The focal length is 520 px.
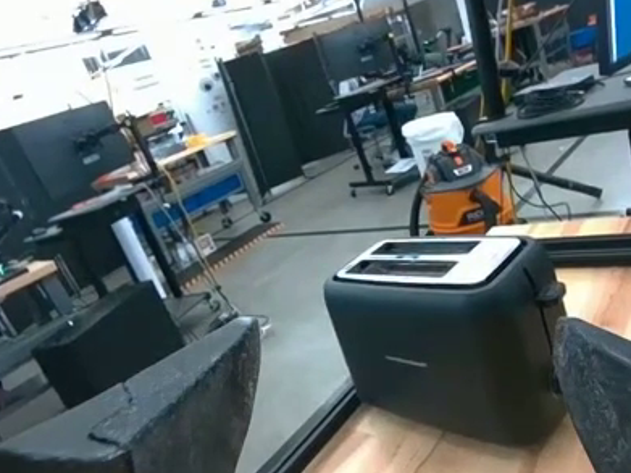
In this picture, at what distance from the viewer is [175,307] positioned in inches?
134.92

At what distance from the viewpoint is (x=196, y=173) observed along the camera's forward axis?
4646mm

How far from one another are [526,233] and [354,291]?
1.676ft

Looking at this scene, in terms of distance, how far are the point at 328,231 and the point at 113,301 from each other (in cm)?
202.7

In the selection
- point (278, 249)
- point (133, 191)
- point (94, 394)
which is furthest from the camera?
point (278, 249)

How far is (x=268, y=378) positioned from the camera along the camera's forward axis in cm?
247.6

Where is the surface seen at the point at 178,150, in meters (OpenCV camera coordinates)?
(-1.142, -0.719, 4.540)

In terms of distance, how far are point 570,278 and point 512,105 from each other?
2.296 ft

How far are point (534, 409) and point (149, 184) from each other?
2.94m

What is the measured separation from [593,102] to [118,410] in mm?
1250

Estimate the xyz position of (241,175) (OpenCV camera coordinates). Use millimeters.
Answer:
(-682, -574, 5011)

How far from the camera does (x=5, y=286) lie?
2456mm

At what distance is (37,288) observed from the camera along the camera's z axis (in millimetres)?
2709

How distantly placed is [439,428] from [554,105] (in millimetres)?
917

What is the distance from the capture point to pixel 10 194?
3.10 m

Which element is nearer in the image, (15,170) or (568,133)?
(568,133)

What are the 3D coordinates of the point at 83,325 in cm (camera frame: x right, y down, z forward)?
(-100.7, 38.9, 236.2)

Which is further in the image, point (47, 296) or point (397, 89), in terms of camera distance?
point (397, 89)

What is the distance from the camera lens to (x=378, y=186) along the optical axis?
15.991 feet

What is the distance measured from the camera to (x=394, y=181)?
473.0 cm

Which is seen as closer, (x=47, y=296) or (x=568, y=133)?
(x=568, y=133)

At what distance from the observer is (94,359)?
2269mm

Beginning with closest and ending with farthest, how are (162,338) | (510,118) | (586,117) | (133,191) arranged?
1. (586,117)
2. (510,118)
3. (162,338)
4. (133,191)
